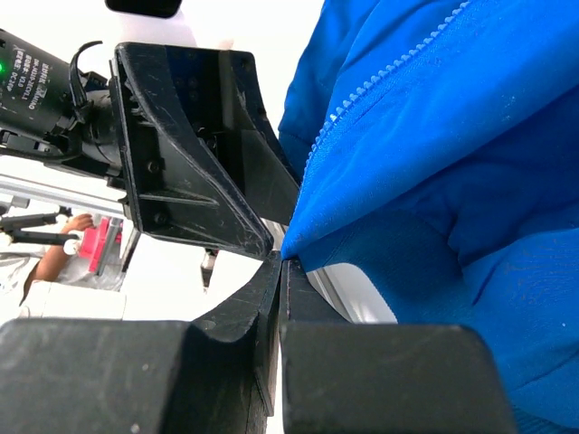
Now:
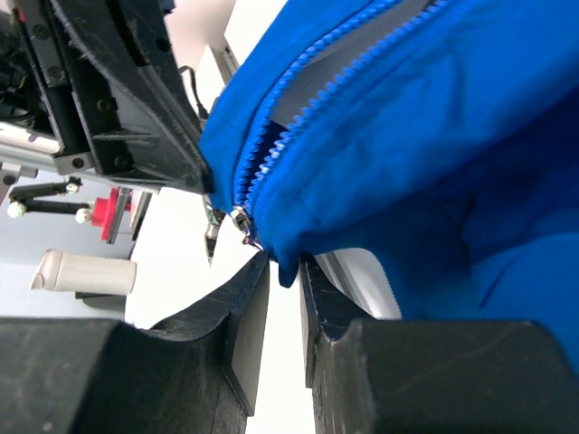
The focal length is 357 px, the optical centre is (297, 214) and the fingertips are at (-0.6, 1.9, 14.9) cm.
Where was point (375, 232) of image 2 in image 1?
[360, 250]
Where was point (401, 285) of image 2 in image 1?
[393, 293]
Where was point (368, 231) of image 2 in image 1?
[353, 249]
